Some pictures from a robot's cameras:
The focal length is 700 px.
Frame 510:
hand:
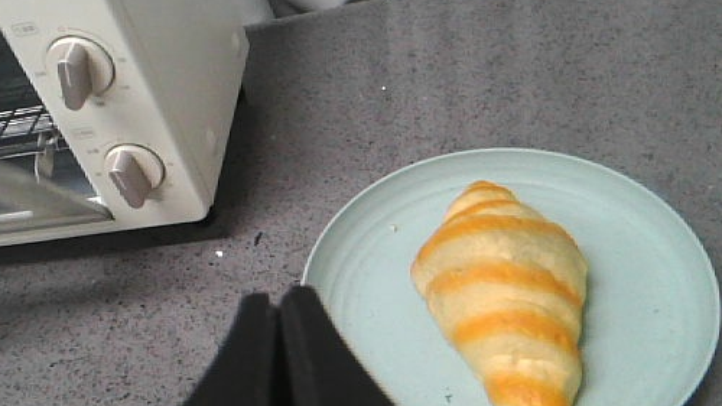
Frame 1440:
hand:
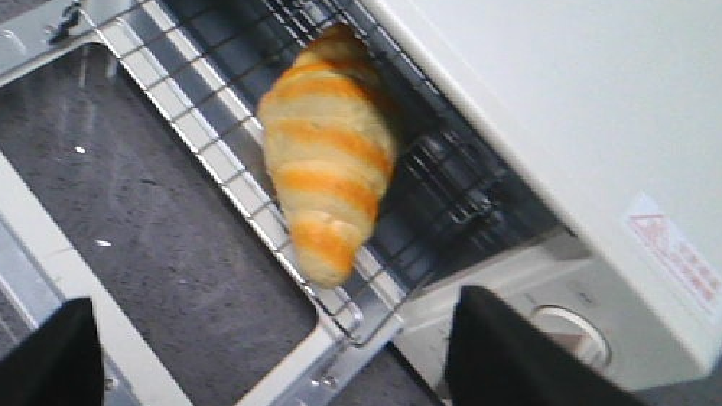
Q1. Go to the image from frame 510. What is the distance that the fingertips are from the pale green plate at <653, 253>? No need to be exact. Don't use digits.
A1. Thirty-two centimetres

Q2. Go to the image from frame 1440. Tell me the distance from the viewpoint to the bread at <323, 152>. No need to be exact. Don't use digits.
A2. Thirty-six centimetres

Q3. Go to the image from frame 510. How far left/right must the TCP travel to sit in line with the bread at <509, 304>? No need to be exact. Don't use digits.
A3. Eleven centimetres to the right

